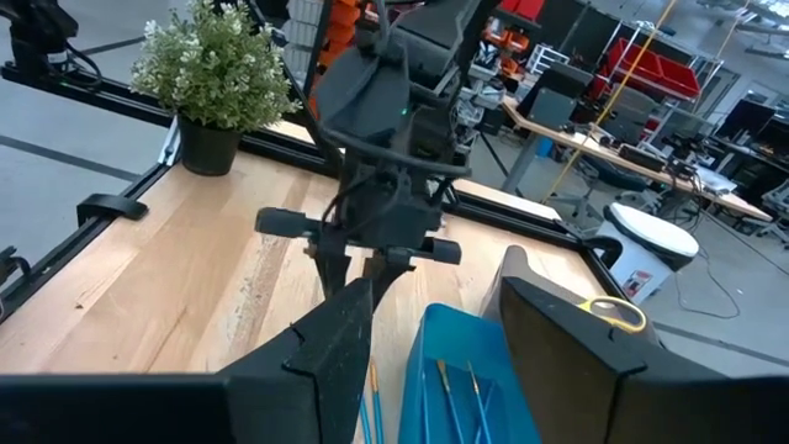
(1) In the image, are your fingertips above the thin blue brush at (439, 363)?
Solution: yes
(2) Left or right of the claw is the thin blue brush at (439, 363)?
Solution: right
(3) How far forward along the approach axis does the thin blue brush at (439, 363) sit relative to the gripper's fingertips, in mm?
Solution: about 249 millimeters
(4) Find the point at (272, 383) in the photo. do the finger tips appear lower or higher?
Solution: higher
